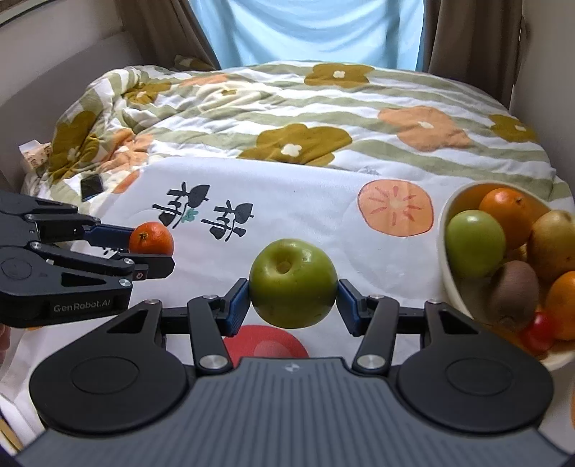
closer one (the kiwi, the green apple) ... green apple
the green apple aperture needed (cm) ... 4.2
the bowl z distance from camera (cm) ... 16.1
